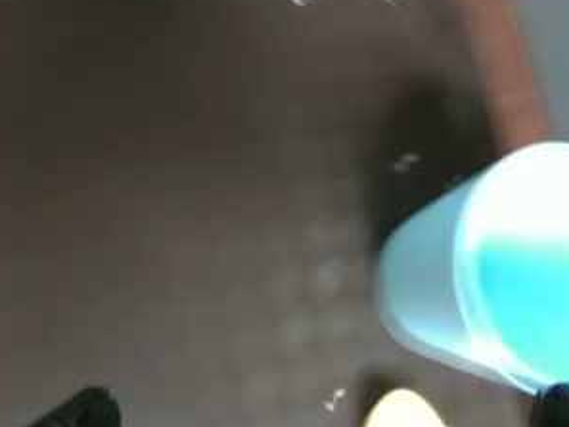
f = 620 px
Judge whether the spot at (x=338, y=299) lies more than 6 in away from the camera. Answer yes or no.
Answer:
Yes
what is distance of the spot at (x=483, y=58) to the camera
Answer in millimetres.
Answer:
Approximately 290 mm
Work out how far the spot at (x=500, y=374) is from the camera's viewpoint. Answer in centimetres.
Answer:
Approximately 18.3 cm
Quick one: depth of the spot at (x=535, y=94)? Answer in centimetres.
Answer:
Approximately 29.5 cm
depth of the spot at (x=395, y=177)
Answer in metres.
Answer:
Approximately 0.267 m
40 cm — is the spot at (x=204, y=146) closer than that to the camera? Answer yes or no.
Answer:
Yes
